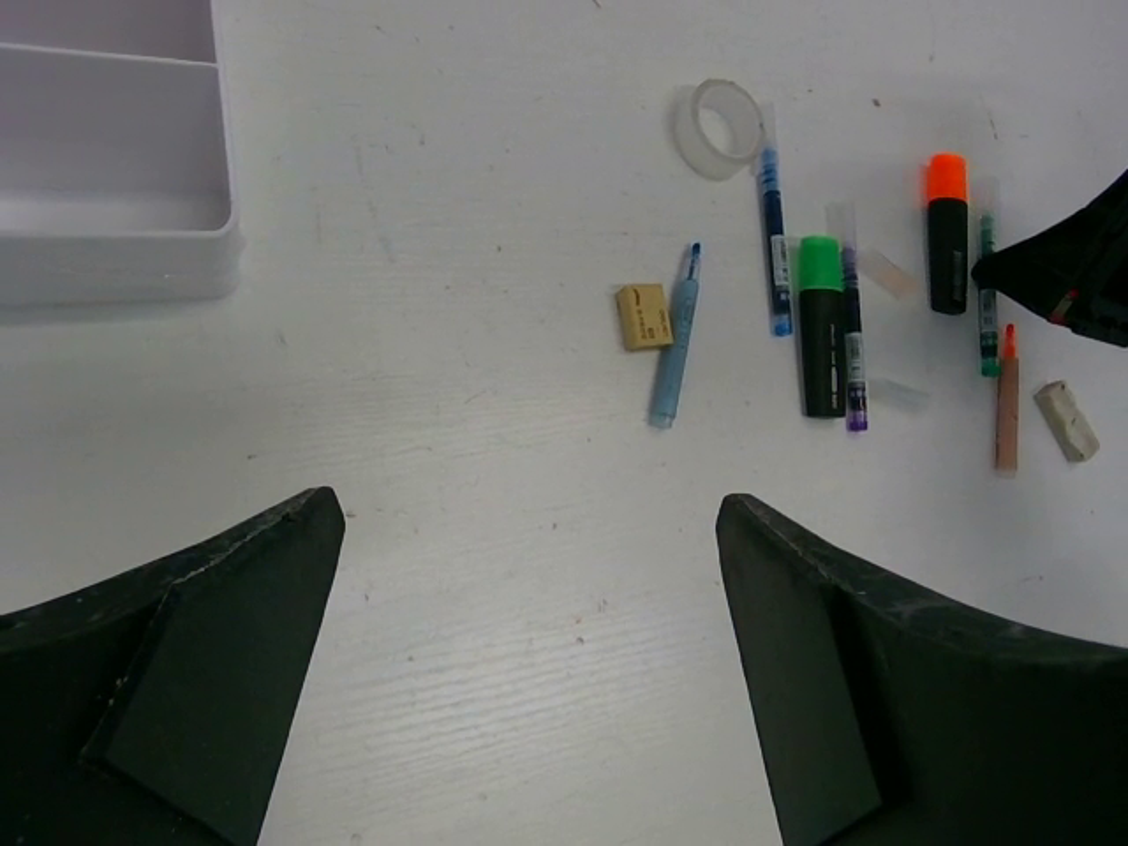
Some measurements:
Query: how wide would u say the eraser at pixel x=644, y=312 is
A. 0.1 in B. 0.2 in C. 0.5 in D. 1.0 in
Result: D. 1.0 in
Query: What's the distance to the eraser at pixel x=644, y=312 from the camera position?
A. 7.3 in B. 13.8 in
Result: B. 13.8 in
